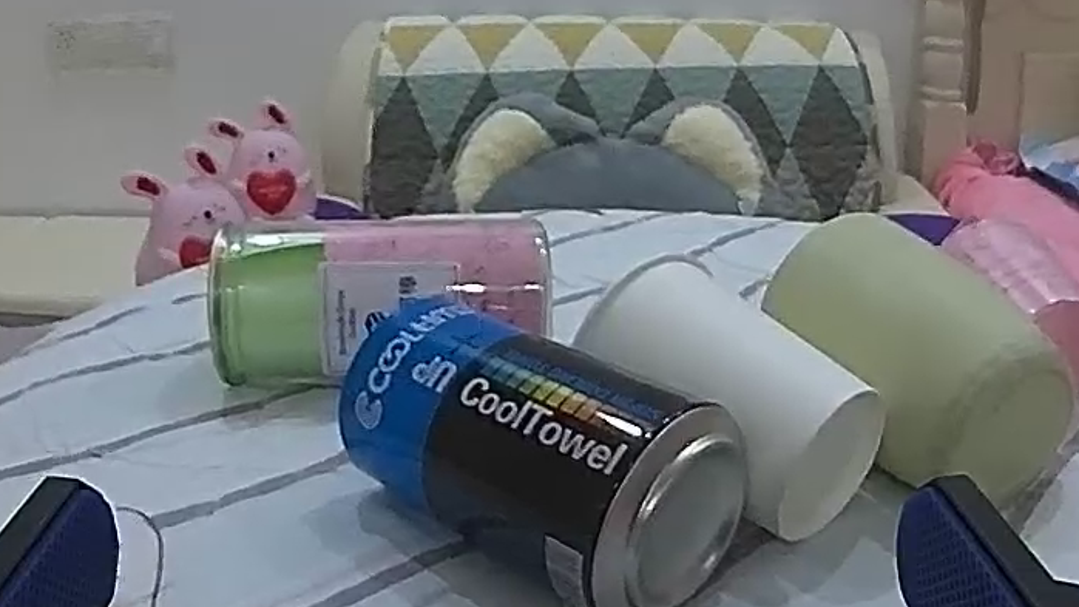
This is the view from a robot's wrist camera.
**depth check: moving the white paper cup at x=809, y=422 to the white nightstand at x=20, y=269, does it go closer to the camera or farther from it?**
farther

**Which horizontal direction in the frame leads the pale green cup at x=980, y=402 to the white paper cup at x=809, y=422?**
left

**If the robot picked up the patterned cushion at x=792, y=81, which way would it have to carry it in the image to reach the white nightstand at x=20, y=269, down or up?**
down

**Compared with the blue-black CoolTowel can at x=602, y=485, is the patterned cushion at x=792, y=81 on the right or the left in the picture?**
right

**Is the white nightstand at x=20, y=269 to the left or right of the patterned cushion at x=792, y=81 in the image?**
left

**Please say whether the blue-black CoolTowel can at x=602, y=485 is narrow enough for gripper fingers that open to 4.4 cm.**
no

